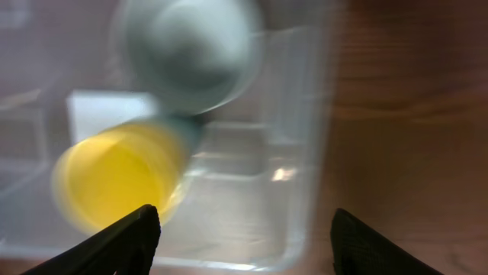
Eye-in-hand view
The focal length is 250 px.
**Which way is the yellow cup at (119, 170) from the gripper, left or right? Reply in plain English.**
To reach the yellow cup at (119, 170), the hand has to go left.

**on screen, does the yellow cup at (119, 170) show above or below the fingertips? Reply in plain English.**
In the 2D image, the yellow cup at (119, 170) is above the fingertips.

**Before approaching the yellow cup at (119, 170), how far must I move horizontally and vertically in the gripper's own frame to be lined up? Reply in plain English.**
The alignment correction needed for the yellow cup at (119, 170) in the tool frame is 8.8cm left and 2.5cm down.

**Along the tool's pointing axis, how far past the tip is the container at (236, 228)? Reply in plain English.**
The remaining forward travel before the fingers are even with the container at (236, 228) is 18.2cm.

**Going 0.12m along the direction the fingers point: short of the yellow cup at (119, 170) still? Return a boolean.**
False

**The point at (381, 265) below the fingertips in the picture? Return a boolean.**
True.

